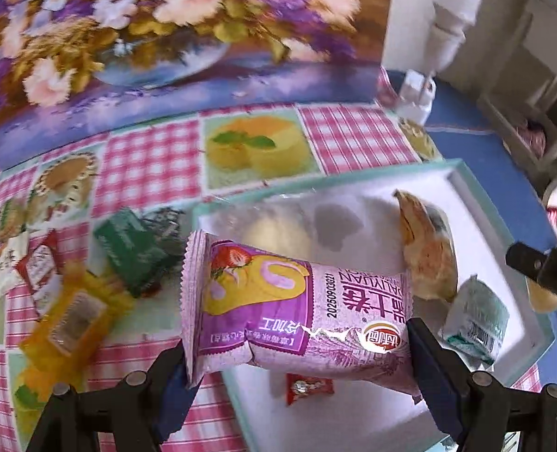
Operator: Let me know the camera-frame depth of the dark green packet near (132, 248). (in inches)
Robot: 8.0 in
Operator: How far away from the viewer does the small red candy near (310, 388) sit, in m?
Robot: 0.168 m
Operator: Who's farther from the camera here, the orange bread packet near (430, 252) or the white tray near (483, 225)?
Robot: the white tray
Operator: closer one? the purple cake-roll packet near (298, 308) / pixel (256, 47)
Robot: the purple cake-roll packet near (298, 308)
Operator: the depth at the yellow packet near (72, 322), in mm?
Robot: 151 mm
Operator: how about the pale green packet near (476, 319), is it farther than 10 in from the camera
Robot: nope
